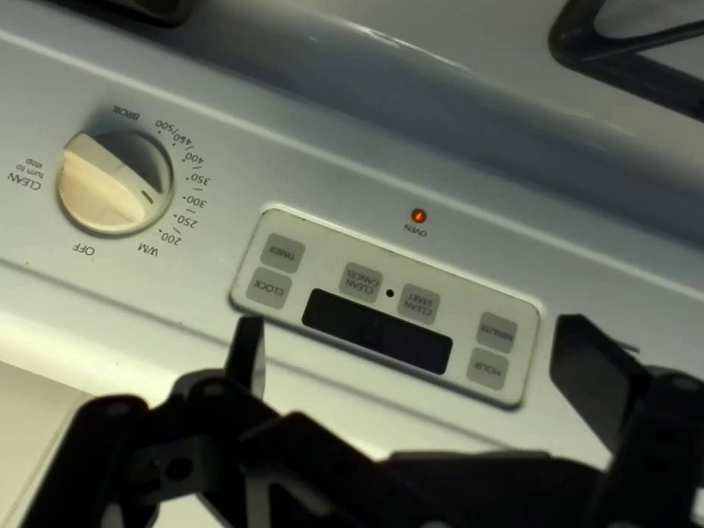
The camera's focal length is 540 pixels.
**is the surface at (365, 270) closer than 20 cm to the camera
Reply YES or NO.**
NO

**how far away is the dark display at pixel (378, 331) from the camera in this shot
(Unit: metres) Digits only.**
0.26

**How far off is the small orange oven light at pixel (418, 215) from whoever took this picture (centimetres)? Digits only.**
27

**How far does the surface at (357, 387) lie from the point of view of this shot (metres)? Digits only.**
0.24

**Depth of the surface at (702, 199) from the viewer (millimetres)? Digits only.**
406

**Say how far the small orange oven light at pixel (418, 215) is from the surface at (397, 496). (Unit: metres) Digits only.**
0.21

